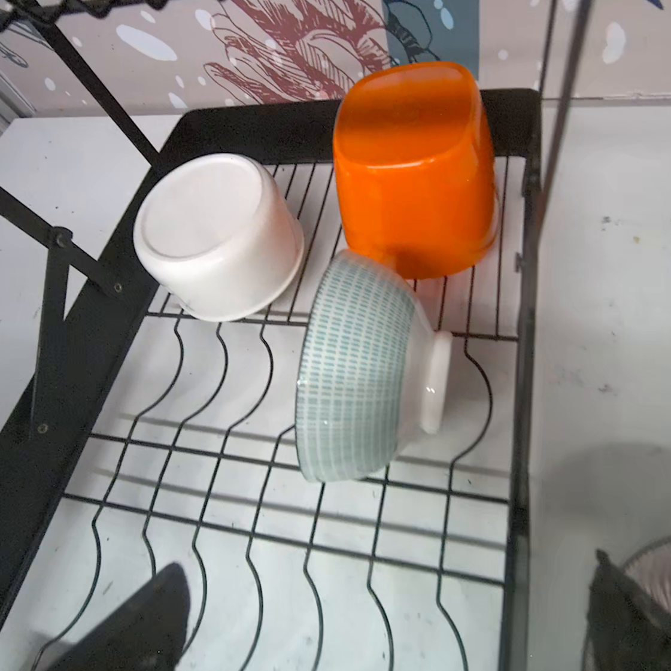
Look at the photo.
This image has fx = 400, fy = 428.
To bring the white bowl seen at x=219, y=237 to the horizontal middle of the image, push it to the right.
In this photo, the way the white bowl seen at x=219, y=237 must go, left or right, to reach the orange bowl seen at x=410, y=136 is right.
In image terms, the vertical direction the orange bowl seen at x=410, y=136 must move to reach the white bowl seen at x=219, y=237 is down.
